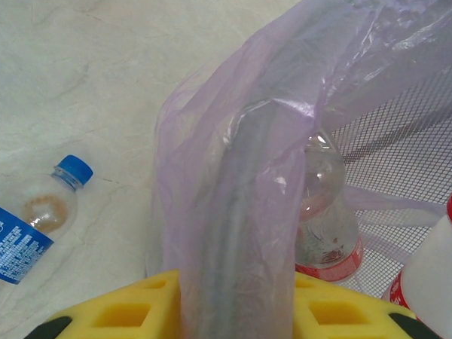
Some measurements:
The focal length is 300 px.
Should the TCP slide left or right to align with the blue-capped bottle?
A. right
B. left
B
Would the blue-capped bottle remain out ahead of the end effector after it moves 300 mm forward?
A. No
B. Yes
A
